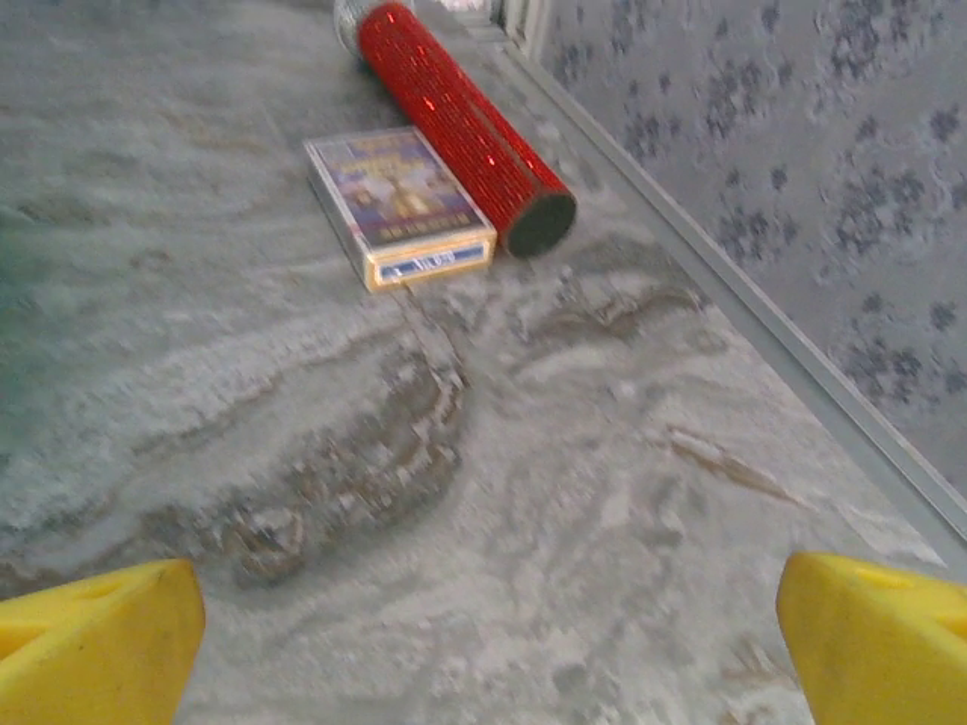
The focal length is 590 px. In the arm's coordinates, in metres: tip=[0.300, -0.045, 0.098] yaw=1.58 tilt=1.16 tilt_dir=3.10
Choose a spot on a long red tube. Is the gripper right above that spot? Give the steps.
Long red tube: at (461, 120)
Spot straight below the gripper: (452, 703)
Error right in the picture ~ -0.005 m
Error up in the picture ~ 0.237 m
Picture right, in the arm's axes = (cos(yaw), sin(yaw)) = (cos(1.58), sin(1.58)) = (-0.009, 1.000)
Picture up, in the arm's axes = (-sin(yaw), cos(yaw)) = (-1.000, -0.009)
Move = error right * picture right + error up * picture up = -0.005 * (-0.009, 1.000) + 0.237 * (-1.000, -0.009) = (-0.237, -0.007) m
Target = tip + move = (0.300, -0.045) + (-0.237, -0.007) = (0.063, -0.052) m
Distance to move = sqrt((-0.237)**2 + (-0.007)**2) = 0.237 m
Lined up (within 0.02 m)? 0.237 >= 0.02, so no
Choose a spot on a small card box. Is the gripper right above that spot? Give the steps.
Small card box: at (396, 204)
Spot straight below the gripper: (452, 703)
Error right in the picture ~ -0.031 m
Error up in the picture ~ 0.189 m
Picture right, in the arm's axes = (cos(yaw), sin(yaw)) = (cos(1.58), sin(1.58)) = (-0.009, 1.000)
Picture up, in the arm's axes = (-sin(yaw), cos(yaw)) = (-1.000, -0.009)
Move = error right * picture right + error up * picture up = -0.031 * (-0.009, 1.000) + 0.189 * (-1.000, -0.009) = (-0.189, -0.033) m
Target = tip + move = (0.300, -0.045) + (-0.189, -0.033) = (0.111, -0.078) m
Distance to move = sqrt((-0.189)**2 + (-0.033)**2) = 0.192 m
Lined up (within 0.02 m)? 0.192 >= 0.02, so no
